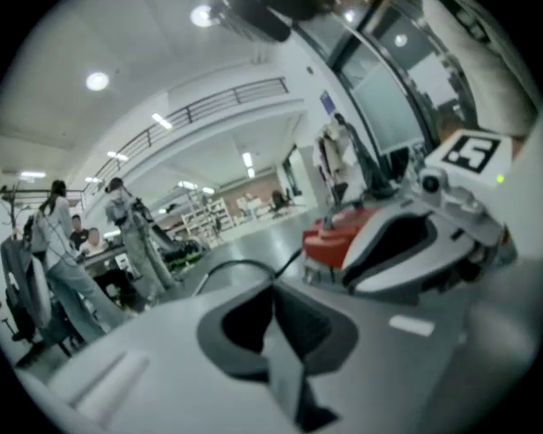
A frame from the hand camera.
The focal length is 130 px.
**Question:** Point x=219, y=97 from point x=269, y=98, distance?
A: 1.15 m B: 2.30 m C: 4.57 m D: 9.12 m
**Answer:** A

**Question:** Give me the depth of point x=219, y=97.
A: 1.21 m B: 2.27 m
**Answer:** B

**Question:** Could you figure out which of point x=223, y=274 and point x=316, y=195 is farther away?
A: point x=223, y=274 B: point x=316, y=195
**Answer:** B

